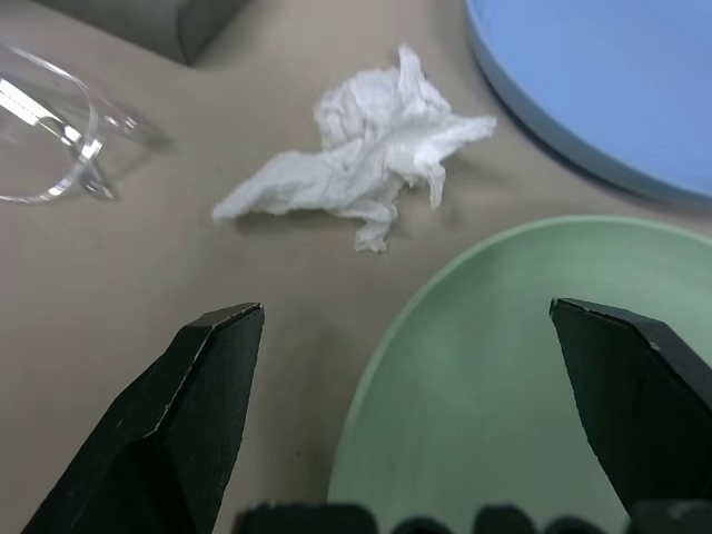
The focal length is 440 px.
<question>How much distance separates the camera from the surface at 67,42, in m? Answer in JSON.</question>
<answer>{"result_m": 0.17}</answer>
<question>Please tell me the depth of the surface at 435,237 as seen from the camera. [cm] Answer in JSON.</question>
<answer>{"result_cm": 16}</answer>
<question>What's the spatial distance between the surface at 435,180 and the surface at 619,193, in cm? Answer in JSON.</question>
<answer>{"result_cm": 9}</answer>
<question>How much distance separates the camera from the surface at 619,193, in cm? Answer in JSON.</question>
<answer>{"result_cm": 18}</answer>
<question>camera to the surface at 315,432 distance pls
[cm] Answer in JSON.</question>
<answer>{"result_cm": 12}</answer>
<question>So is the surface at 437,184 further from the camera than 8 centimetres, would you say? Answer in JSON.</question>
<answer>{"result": true}</answer>
